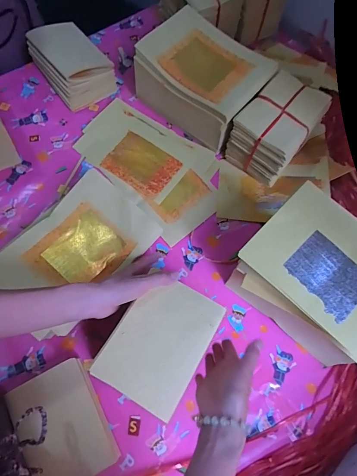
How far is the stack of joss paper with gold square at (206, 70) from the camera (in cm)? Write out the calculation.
Endpoints: (142, 38), (245, 106)
Actual size ≈ 26.1 cm
Apparent size = √((245 - 142)² + (106 - 38)²) = 123 px
Focal length ≈ 320 px
Distance = focal length · actual size / apparent size = 320 · 26.1 / 123 = 67.9 cm
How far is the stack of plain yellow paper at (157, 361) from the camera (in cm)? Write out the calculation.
Endpoints: (191, 288), (128, 398)
Actual size ≈ 16.7 cm
Apparent size = √((191 - 128)² + (398 - 288)²) = 127 px
Distance = focal length · actual size / apparent size = 320 · 16.7 / 127 = 42.1 cm
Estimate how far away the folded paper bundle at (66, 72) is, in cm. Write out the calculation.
Endpoints: (41, 26), (96, 103)
Actual size ≈ 20.7 cm
Apparent size = √((96 - 41)² + (103 - 26)²) = 95 px
Distance = focal length · actual size / apparent size = 320 · 20.7 / 95 = 69.7 cm
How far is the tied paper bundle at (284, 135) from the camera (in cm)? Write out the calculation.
Endpoints: (302, 83), (241, 169)
Actual size ≈ 21.7 cm
Apparent size = √((302 - 241)² + (169 - 83)²) = 105 px
Distance = focal length · actual size / apparent size = 320 · 21.7 / 105 = 66.1 cm
